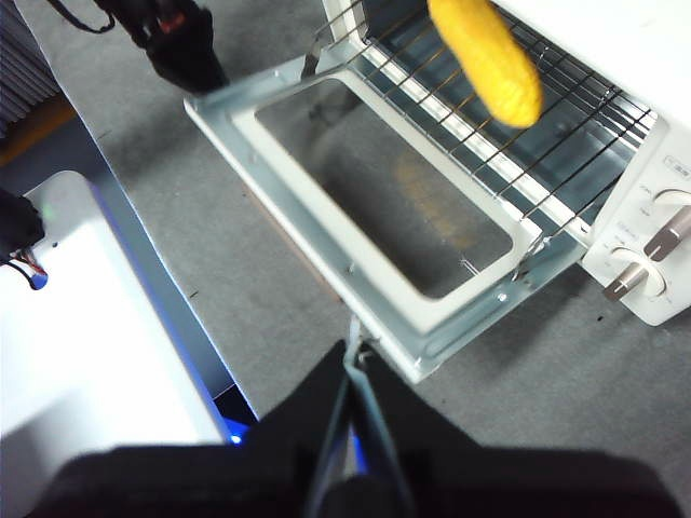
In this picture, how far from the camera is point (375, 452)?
about 4 inches
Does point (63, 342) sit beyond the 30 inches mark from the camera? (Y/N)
N
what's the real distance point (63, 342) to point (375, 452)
about 17 inches
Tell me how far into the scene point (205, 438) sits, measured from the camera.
about 15 inches
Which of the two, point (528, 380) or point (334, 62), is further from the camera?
point (334, 62)
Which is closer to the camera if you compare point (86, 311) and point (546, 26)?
point (546, 26)
